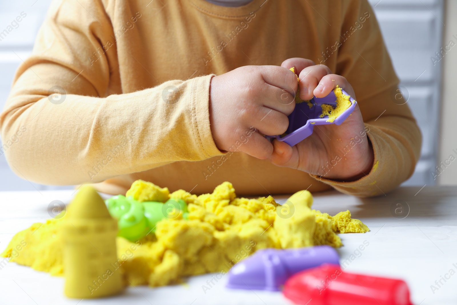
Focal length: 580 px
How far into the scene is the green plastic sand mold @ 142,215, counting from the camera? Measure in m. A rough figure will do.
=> about 0.39 metres
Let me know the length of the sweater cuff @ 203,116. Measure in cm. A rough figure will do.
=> about 6 centimetres
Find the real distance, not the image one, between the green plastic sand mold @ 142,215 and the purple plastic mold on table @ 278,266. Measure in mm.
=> about 99 millimetres
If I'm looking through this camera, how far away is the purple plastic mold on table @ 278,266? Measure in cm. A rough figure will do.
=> about 35 centimetres
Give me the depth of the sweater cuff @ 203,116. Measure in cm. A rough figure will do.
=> about 45 centimetres
